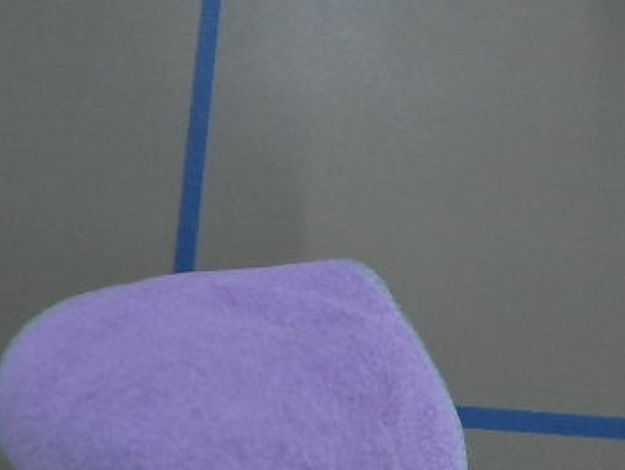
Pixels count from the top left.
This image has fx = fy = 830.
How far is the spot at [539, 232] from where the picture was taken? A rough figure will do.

Approx. 0.43 metres.

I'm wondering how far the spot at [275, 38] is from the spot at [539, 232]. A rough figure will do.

Approx. 0.16 metres.

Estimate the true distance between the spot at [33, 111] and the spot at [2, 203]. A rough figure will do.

Approx. 0.05 metres.

